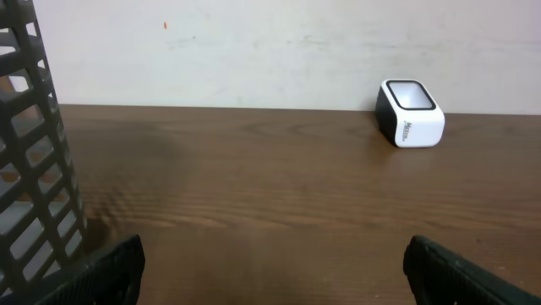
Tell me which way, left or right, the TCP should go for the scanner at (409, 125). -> Right.
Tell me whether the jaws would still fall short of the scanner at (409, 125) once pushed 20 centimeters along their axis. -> Yes.
